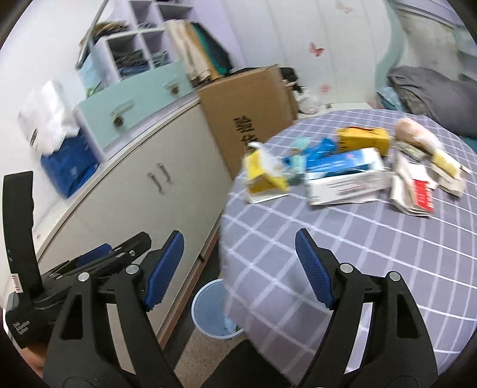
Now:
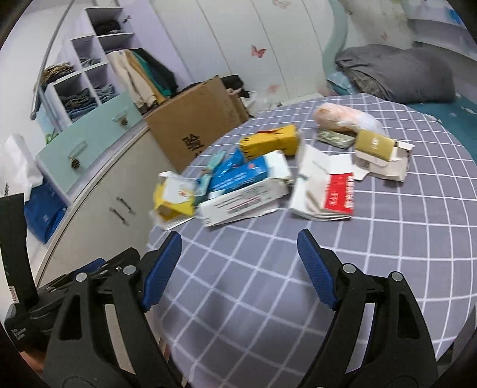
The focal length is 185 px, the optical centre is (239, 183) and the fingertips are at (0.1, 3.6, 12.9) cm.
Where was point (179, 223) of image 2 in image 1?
[270, 197]
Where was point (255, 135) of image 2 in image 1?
[351, 129]
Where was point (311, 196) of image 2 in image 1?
[408, 192]
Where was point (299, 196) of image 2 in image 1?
[399, 191]
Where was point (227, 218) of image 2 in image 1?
[334, 200]
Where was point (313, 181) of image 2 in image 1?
[406, 181]
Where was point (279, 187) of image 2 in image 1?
[386, 179]
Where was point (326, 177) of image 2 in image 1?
[411, 180]
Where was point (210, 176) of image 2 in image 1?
[304, 157]
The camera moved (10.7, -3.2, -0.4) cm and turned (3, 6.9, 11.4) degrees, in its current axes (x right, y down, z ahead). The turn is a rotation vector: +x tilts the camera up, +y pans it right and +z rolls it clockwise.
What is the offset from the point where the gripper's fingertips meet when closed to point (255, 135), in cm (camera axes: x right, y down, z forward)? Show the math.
Same point in image 1: (351, 129)
Lens distortion: too large to triangulate
Depth ≈ 27.6 cm
Right of the camera ≈ 2.5 cm
Down from the camera ≈ -7.5 cm
Offset = (right, down, depth) - fingertips = (2.5, -7.5, 27.6) - (0.1, 3.6, 12.9) = (2.4, -11.1, 14.7) cm
Between the fingers? no
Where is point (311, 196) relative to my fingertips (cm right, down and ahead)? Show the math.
Same point in image 1: (408, 192)
Lens distortion: too large to triangulate
Depth ≈ 17.7 cm
Right of the camera ≈ 7.4 cm
Down from the camera ≈ 1.3 cm
Offset = (right, down, depth) - fingertips = (7.4, 1.3, 17.7) - (0.1, 3.6, 12.9) = (7.3, -2.3, 4.8) cm
Between the fingers? no
